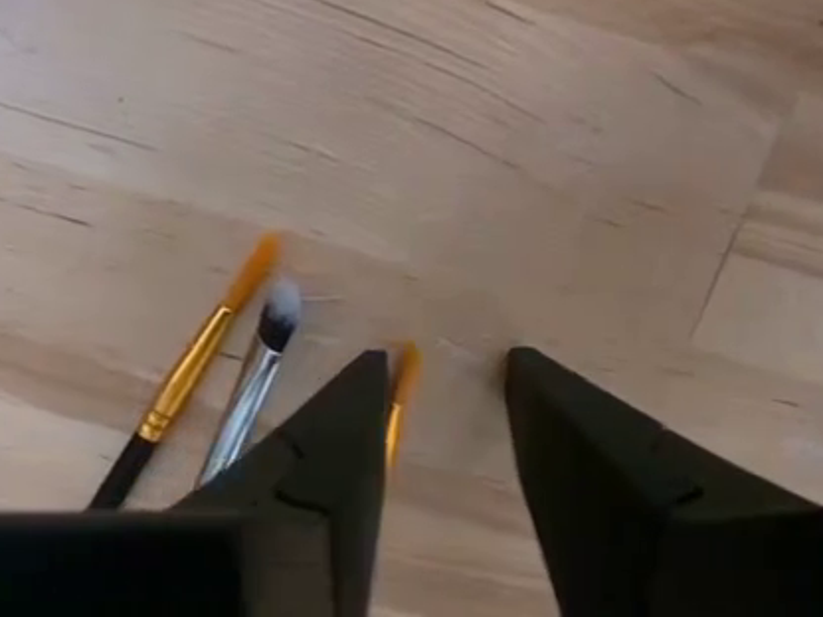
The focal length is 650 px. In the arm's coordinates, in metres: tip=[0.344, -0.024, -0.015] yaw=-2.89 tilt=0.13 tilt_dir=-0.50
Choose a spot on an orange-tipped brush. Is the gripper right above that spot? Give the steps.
Orange-tipped brush: at (412, 358)
Spot straight below the gripper: (461, 369)
Offset right in the image ≈ -0.009 m
Offset up in the image ≈ 0.001 m
Image right, in the arm's axes = (cos(yaw), sin(yaw)) = (cos(-2.89), sin(-2.89)) = (-0.969, -0.249)
Image up, in the arm's axes = (-sin(yaw), cos(yaw)) = (0.249, -0.969)
Move = offset right × image right + offset up × image up = -0.009 × (-0.969, -0.249) + 0.001 × (0.249, -0.969) = (0.009, 0.001) m
New position = tip + move = (0.344, -0.024) + (0.009, 0.001) = (0.353, -0.023) m
Length of the move = √(0.009² + 0.001²) = 0.009 m
Lined up (within 0.02 m)? 0.009 < 0.02, so yes
